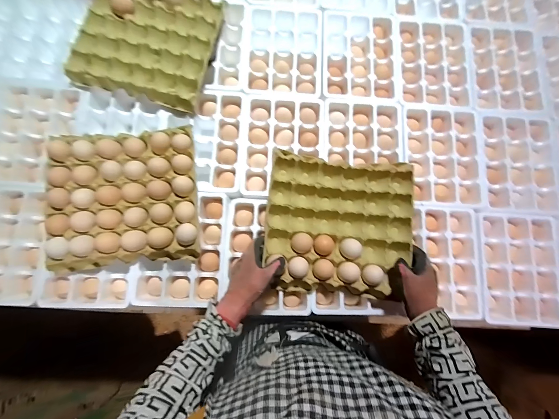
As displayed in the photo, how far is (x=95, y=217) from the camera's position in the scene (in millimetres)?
500

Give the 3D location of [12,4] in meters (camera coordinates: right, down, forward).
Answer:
(-0.650, -0.501, 0.613)

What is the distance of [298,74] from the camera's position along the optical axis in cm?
60.8

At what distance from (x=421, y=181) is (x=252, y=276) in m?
0.448

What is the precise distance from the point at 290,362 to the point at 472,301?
48.0 cm

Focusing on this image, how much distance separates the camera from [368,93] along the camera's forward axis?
0.626 meters

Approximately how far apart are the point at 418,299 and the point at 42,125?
0.865 meters

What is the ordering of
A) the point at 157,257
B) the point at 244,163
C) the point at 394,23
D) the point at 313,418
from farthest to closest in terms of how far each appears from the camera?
the point at 394,23 → the point at 244,163 → the point at 157,257 → the point at 313,418

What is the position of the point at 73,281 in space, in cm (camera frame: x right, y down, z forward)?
(-42.5, 14.9, 51.8)

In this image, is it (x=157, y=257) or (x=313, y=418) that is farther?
(x=157, y=257)

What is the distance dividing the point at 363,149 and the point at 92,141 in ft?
1.947

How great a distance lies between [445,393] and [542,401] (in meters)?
0.856

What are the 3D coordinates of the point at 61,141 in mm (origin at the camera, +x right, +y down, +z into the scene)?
(-444, -138, 513)

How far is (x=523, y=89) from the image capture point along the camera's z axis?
622 millimetres

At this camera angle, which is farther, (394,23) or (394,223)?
(394,23)

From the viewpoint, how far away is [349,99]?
1.936 ft

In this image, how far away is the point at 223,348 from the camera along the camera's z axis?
0.376 m

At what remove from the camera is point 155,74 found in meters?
0.552

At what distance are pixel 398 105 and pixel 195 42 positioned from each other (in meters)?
0.491

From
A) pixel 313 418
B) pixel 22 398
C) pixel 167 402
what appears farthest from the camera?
pixel 22 398

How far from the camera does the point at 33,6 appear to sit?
61.2cm

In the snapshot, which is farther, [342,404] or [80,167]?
[80,167]

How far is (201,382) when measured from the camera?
0.349 meters
